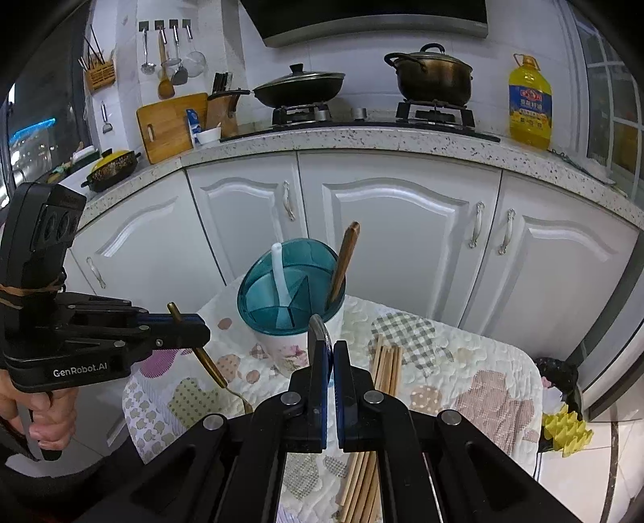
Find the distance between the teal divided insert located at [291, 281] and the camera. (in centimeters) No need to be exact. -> 32
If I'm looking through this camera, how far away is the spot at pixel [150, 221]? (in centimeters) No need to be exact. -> 62
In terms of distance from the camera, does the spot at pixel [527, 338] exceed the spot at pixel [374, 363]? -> yes
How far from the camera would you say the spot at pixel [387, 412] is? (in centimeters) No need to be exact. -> 7
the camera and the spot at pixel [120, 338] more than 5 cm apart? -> yes
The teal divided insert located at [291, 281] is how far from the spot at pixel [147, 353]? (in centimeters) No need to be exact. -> 21
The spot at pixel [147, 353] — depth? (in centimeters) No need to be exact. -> 11
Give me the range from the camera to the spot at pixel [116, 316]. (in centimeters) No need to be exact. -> 13
